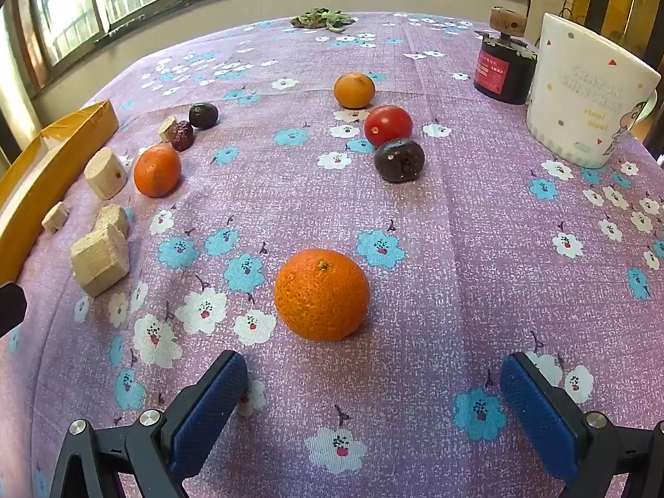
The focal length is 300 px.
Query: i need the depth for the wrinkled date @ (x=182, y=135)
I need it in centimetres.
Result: ~18.5 cm.
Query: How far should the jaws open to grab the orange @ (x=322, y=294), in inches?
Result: ~1.4 in.
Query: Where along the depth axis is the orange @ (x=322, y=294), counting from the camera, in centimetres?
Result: ~9.8 cm.
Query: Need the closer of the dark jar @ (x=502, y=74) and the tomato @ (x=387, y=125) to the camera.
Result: The tomato.
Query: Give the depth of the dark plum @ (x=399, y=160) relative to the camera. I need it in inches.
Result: ~6.1 in.
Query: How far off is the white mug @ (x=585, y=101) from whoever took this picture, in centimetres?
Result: ~14.3 cm.
